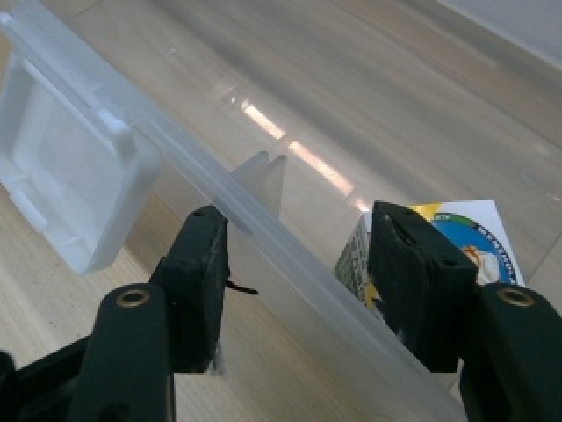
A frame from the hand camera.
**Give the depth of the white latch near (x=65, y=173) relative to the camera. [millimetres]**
around 126mm

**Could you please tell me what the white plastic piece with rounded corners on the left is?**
A latch on the bin

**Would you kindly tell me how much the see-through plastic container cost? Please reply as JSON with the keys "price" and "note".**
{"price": null, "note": "The price can't be told from the photo."}

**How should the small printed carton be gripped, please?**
Gently, so it isn't crushed

